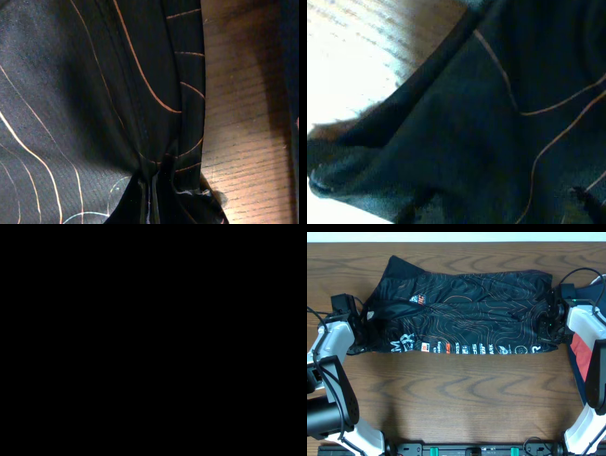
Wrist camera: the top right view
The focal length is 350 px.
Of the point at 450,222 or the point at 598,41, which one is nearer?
the point at 598,41

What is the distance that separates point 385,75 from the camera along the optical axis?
10.7 centimetres

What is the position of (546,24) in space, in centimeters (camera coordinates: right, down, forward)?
(2.5, -2.4, 9.2)

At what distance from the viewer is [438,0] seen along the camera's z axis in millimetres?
99

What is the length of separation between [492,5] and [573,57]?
0.03m

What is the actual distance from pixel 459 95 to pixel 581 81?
0.04 m

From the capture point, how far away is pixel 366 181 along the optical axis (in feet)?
0.36

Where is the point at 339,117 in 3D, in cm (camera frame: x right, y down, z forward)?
(-3.4, 0.1, 11.2)

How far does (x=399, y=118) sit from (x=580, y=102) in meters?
0.05

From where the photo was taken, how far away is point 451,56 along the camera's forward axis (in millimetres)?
100

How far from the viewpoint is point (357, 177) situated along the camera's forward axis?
11.0 cm

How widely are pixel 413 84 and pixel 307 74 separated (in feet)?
0.10

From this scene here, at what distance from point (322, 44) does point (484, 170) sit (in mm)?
60

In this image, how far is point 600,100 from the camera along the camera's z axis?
98 millimetres

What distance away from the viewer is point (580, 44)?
0.09 metres

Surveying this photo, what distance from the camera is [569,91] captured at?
9.9cm

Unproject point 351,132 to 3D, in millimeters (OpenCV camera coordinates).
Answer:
(-31, 6, 112)

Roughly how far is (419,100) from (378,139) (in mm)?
18

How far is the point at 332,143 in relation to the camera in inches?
4.47

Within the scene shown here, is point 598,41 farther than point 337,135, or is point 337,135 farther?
point 337,135
